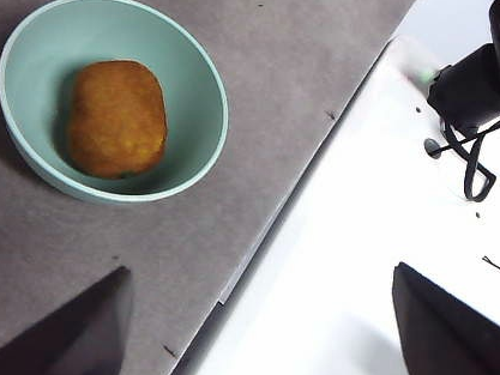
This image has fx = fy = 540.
> Does reaching the bowl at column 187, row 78 mean moving the hand left or right?
Left.
> How far in front of the tool tip does the yellowish fruit sit along the gripper's pointing direction, ignoring sideways offset?
Looks like 17.3 centimetres.
> Looking at the image, how far left or right of the fingertips is the yellowish fruit?
Roughly 8.0 centimetres to the left.
> Quick check: fingertips to the bowl, along the approach axis, how far?
Looks like 21.8 centimetres.
